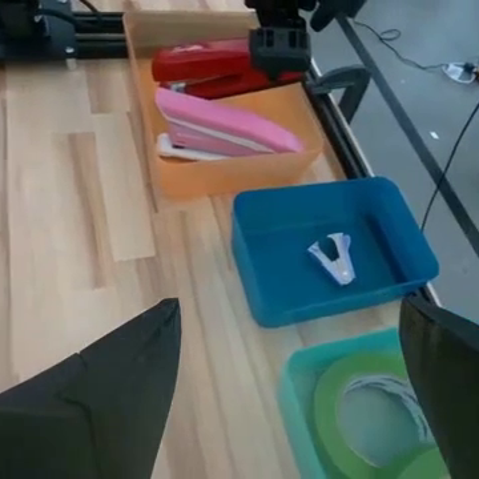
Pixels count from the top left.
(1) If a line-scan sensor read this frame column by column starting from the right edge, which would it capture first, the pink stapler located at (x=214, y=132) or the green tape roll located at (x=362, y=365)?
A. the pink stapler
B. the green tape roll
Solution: B
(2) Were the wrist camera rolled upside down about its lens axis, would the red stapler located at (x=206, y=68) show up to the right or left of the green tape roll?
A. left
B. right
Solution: B
